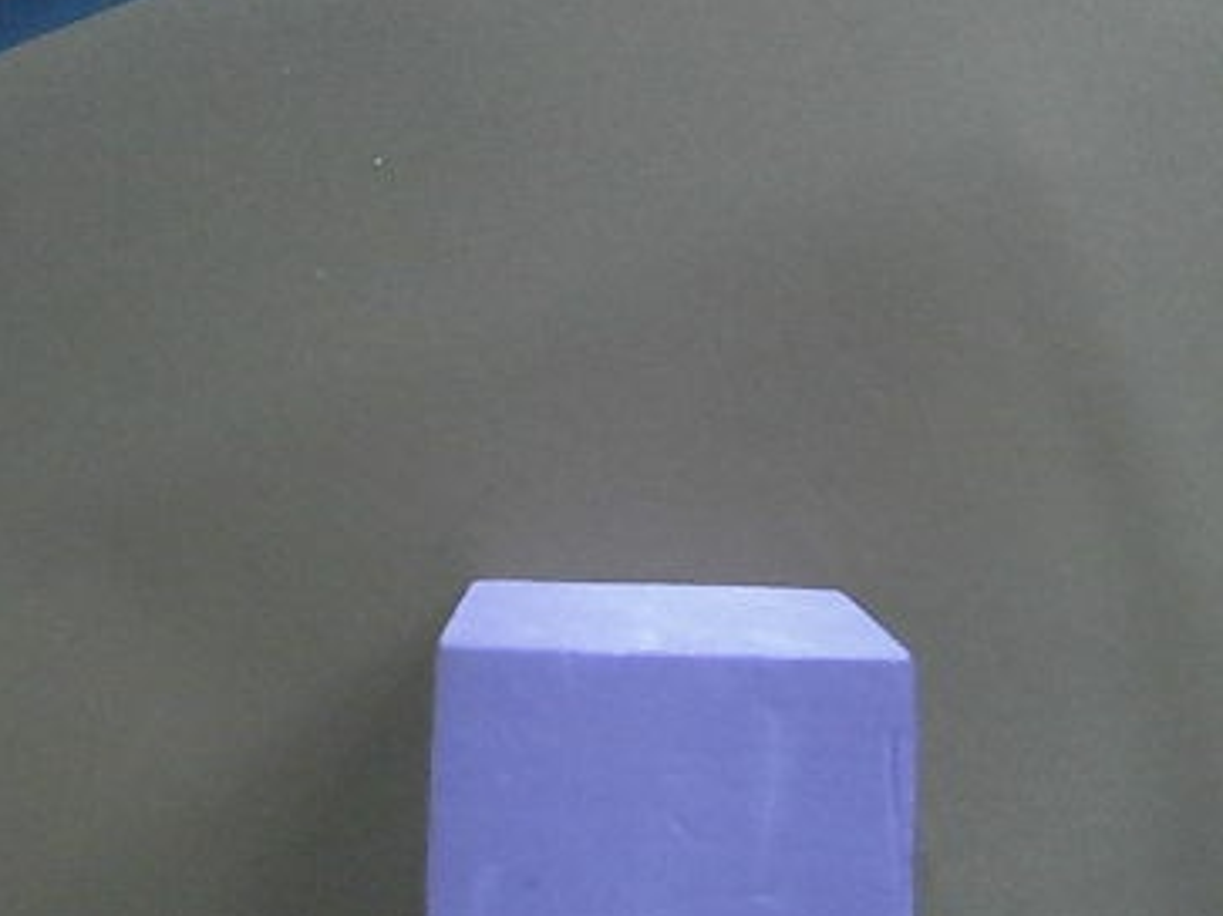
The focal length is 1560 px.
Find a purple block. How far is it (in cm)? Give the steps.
Pixel: (672, 816)
Opposite edges: (431, 812), (910, 818)
Apparent size = √((910 − 431)² + (818 − 812)²) = 479 px
Physical size ≈ 5.9 cm
Depth = focal length × physical size ÷ apparent size = 1560 × 5.9 ÷ 479 = 19.2 cm
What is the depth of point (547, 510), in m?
0.256
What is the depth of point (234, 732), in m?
0.253
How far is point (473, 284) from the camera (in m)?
0.259
